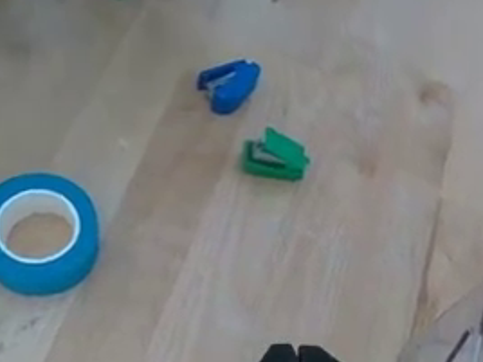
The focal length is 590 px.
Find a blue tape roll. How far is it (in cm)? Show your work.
Pixel: (27, 195)
Edges: (36, 173), (36, 294)
Size in the image = 294 − 173 = 121 px
Real size ≈ 6.4 cm
Distance from the camera = focal length × real size / size in the image = 590 × 6.4 / 121 = 31.2 cm
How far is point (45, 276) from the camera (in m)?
0.296
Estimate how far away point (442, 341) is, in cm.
34.9
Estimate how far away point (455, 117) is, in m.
0.417
